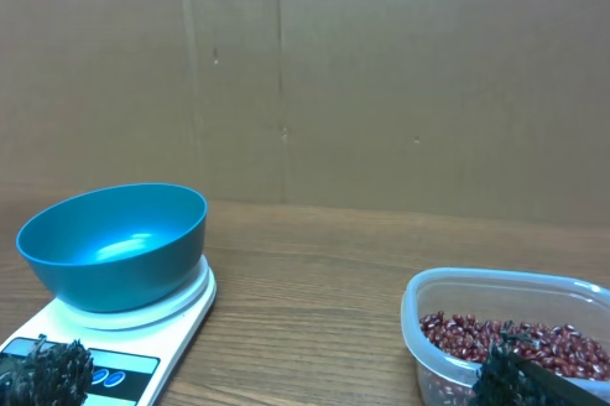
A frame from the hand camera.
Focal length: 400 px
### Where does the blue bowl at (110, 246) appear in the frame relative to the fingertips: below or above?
In the frame, the blue bowl at (110, 246) is above the fingertips.

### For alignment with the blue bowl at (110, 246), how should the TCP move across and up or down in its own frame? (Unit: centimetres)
It's 19.6 centimetres left and 14.1 centimetres down in the gripper's frame.

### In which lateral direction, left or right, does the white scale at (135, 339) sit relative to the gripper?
Left!

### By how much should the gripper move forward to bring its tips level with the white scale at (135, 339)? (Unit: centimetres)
19.3 centimetres along the approach axis.

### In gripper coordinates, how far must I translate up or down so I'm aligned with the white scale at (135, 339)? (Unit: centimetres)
Go 16.3 centimetres down.

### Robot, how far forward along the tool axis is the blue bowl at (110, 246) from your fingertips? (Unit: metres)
Roughly 0.314 metres.

